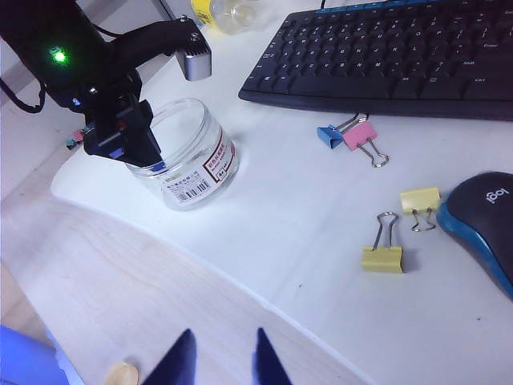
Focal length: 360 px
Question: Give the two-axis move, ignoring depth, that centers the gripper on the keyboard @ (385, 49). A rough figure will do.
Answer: right 12 cm; up 1 cm

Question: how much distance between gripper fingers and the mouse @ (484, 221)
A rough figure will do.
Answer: 17 cm

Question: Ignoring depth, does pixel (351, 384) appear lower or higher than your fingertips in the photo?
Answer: lower

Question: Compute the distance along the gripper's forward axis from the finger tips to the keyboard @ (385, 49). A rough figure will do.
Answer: 31 cm

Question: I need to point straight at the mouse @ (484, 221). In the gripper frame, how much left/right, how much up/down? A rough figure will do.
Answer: right 13 cm; down 4 cm

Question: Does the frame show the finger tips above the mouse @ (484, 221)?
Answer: no

